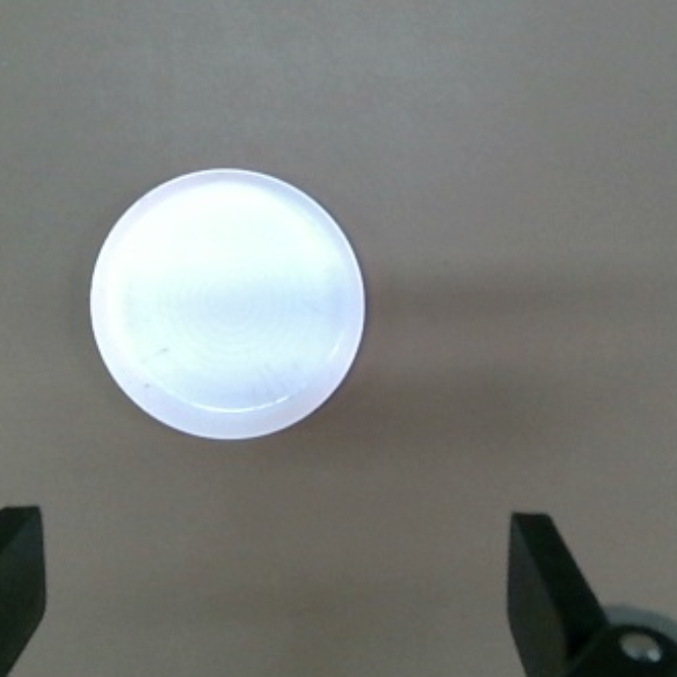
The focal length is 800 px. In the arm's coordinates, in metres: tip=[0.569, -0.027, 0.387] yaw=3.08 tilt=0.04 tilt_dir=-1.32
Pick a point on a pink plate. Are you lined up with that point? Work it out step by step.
Pink plate: at (230, 300)
Spot straight below the gripper: (322, 288)
Error right in the image ≈ -0.064 m
Error up in the image ≈ -0.009 m
Image right, in the arm's axes = (cos(yaw), sin(yaw)) = (cos(3.08), sin(3.08)) = (-0.998, 0.062)
Image up, in the arm's axes = (-sin(yaw), cos(yaw)) = (-0.062, -0.998)
Move = error right * image right + error up * image up = -0.064 * (-0.998, 0.062) + (-0.009) * (-0.062, -0.998) = (0.064, 0.005) m
Goal = tip + move = (0.569, -0.027) + (0.064, 0.005) = (0.633, -0.022) m
Length of the move = sqrt(0.064^2 + 0.005^2) = 0.064 m
Lined up (within 0.02 m)? 0.064 >= 0.02, so no
